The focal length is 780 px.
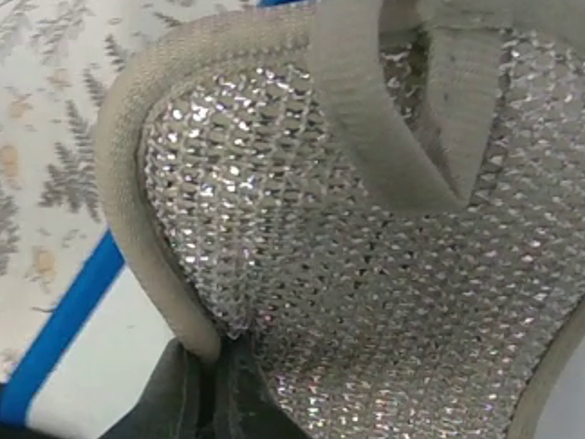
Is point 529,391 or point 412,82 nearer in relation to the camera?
point 412,82

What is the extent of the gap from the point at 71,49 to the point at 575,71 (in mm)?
298

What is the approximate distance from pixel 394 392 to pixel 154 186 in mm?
62

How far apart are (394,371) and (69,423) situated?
0.218 feet

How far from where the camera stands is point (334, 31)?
10.9 cm

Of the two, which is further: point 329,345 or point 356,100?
point 329,345

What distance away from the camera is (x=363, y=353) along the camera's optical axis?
142 millimetres

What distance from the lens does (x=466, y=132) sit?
0.123 m

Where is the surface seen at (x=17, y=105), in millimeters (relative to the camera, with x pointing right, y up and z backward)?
(-141, 58, -389)

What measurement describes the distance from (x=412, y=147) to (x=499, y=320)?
4.4 centimetres

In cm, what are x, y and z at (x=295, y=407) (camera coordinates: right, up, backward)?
(0.0, -3.5, -14.5)

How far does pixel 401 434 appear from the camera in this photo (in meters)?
0.152

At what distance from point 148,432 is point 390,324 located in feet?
0.190

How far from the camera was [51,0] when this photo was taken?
380 millimetres

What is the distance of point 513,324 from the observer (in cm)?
14.5

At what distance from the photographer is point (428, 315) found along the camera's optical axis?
140 mm

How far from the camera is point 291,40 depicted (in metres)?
0.112

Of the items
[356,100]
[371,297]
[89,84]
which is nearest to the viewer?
[356,100]

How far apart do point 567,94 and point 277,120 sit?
0.148 ft

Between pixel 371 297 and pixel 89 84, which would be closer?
pixel 371 297

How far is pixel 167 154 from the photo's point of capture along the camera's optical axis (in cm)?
11.6

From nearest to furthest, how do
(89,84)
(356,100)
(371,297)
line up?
(356,100) → (371,297) → (89,84)

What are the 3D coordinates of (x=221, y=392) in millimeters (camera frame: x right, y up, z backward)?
(-11, -26, -113)
